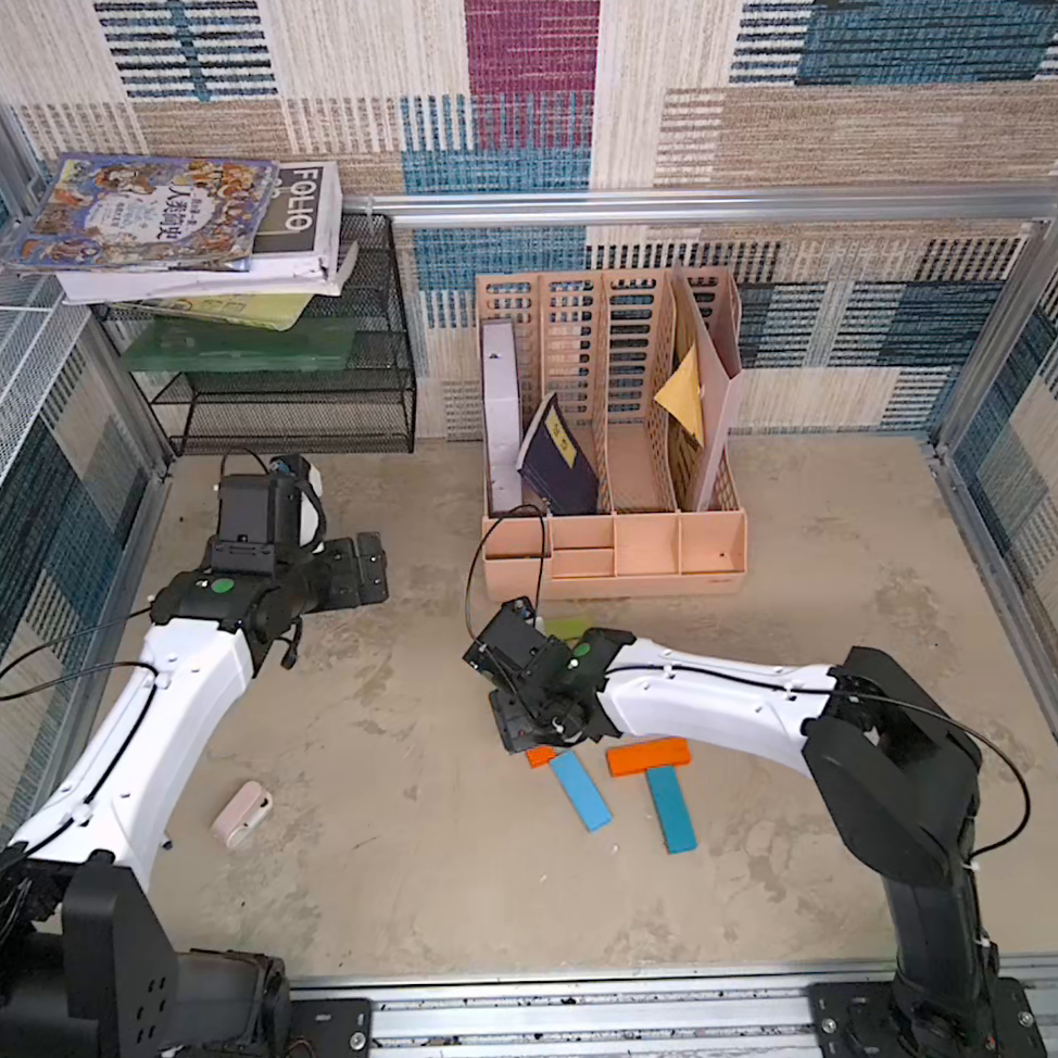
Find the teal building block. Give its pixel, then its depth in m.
(676, 827), 0.876 m
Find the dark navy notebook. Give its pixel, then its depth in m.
(553, 458), 1.066 m
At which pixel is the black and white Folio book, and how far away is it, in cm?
(302, 250), 80.8 cm
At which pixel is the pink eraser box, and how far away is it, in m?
(235, 826), 0.855 m
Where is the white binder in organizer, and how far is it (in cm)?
(500, 336), 106.5 cm
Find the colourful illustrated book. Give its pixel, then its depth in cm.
(122, 213), 82.9 cm
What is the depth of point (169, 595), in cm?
58.3
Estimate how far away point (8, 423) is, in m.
0.728
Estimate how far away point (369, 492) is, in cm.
118.1
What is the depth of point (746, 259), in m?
1.046
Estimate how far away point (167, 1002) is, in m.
0.462
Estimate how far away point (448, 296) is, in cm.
107.6
